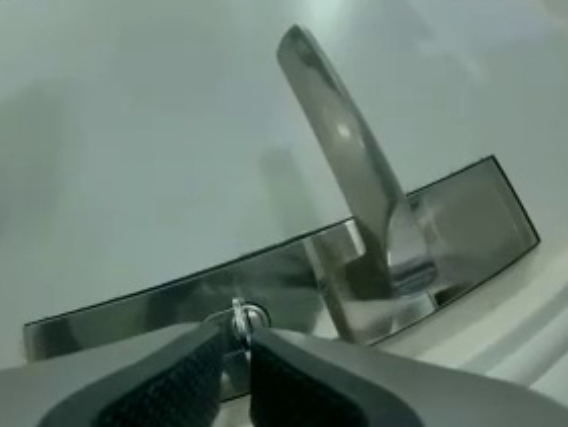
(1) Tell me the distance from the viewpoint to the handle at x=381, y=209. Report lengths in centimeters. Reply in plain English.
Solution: The distance from the camera to the handle at x=381, y=209 is 11.4 cm.
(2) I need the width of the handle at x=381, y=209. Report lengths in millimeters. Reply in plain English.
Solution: For the handle at x=381, y=209, the width is 22 mm.
